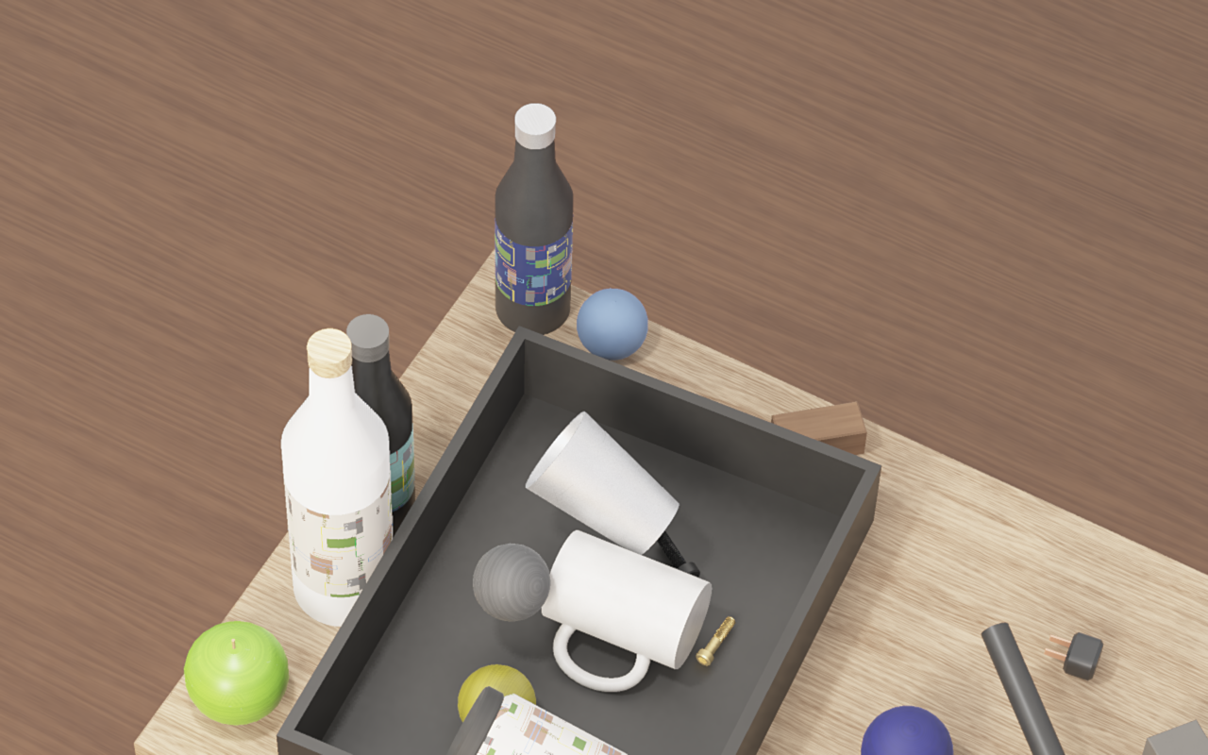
Operator: What's the depth of the ball seen at column 612, row 324 in this frame? Measure in metres.
Robot: Its depth is about 2.87 metres.
Operator: how far away is the plug seen at column 1079, row 655 from the camera in this shot
Measure in metres.
Robot: 2.74 metres.
Operator: Give the depth of the cup seen at column 602, row 486 relative to the camera. Measure in metres.
Robot: I'd say 2.71 metres.
Operator: From where the camera is, is the bottle seen at column 533, row 229 the more distant one compared to point column 233, row 410?
Robot: no
